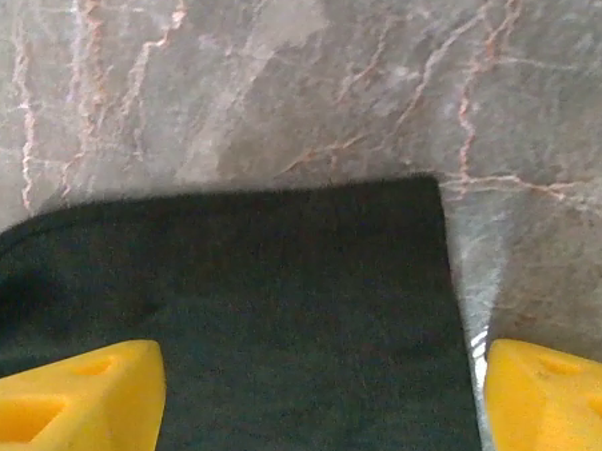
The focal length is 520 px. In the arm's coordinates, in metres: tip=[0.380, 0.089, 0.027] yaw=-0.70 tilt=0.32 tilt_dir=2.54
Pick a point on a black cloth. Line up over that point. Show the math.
Black cloth: pixel (299, 311)
Going straight down, the gripper lands at: (334, 337)
Offset right in the image ≈ -0.007 m
Offset up in the image ≈ 0.004 m
Image right, in the arm's axes = (cos(yaw), sin(yaw)) = (cos(-0.70), sin(-0.70)) = (0.765, -0.644)
Image up, in the arm's axes = (-sin(yaw), cos(yaw)) = (0.644, 0.765)
Move = offset right × image right + offset up × image up = -0.007 × (0.765, -0.644) + 0.004 × (0.644, 0.765) = (-0.003, 0.008) m
Goal = tip + move = (0.380, 0.089) + (-0.003, 0.008) = (0.377, 0.097) m
Length of the move = √((-0.003)² + 0.008²) = 0.009 m
Lined up to begin with (within 0.02 m)? 0.009 < 0.02, so yes
